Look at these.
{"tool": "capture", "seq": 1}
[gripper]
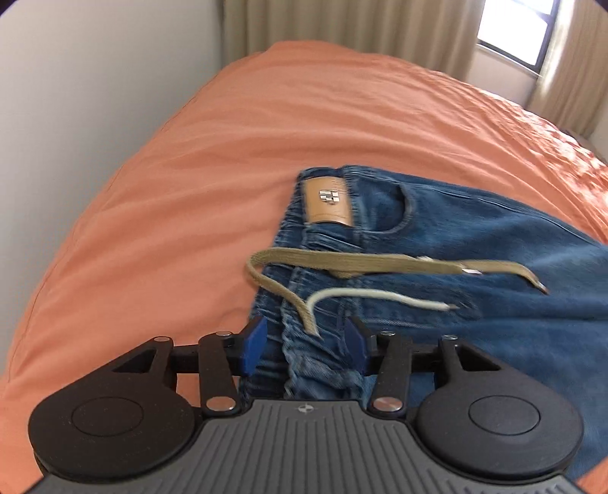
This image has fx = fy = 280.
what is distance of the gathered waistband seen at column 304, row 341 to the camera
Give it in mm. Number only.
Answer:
194
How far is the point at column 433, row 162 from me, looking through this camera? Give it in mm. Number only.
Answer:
386
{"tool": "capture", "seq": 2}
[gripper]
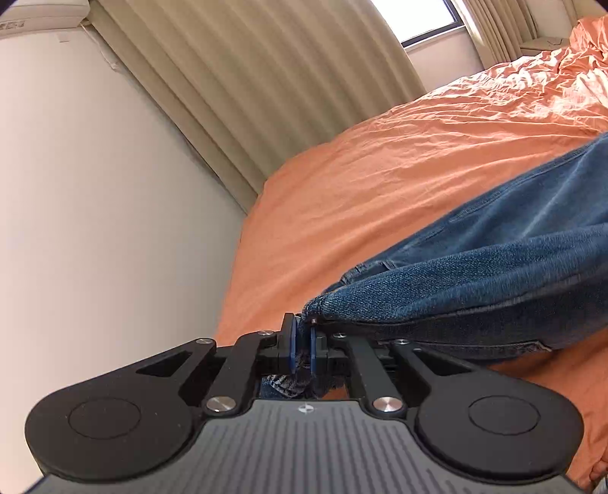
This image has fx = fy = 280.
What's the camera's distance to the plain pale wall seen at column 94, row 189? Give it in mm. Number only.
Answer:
853
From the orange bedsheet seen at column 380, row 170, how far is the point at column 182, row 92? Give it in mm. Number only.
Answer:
1445
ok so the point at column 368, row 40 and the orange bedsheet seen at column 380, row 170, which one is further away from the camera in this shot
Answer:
point at column 368, row 40
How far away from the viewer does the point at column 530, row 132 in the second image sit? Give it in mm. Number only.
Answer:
470
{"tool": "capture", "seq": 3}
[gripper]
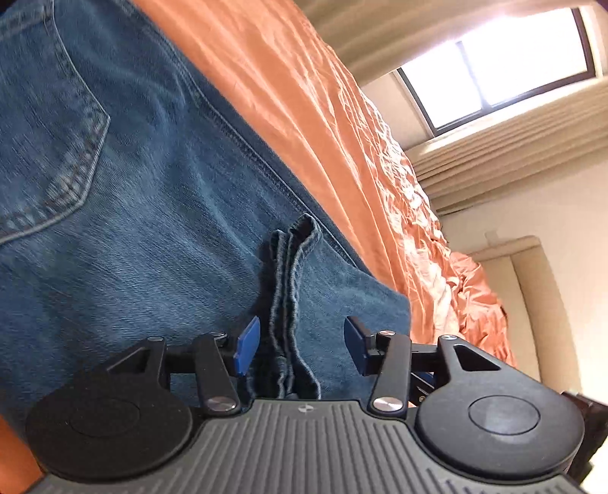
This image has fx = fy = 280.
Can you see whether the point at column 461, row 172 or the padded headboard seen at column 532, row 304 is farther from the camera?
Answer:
point at column 461, row 172
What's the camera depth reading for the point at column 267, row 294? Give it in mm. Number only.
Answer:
200
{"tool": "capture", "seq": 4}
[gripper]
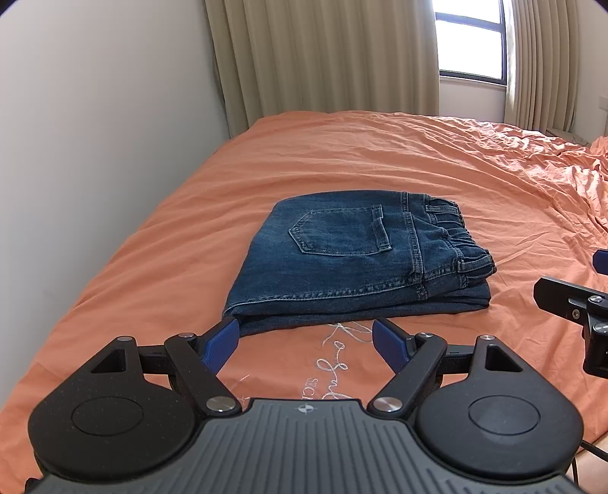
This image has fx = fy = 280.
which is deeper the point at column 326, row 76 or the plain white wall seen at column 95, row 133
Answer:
point at column 326, row 76
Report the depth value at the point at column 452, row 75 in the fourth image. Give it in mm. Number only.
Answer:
1440
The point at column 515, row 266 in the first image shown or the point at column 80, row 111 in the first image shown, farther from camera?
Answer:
point at column 80, row 111 in the first image shown
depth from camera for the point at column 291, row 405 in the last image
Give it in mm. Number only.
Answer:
61
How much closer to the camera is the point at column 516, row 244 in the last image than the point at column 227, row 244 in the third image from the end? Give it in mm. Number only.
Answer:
1150
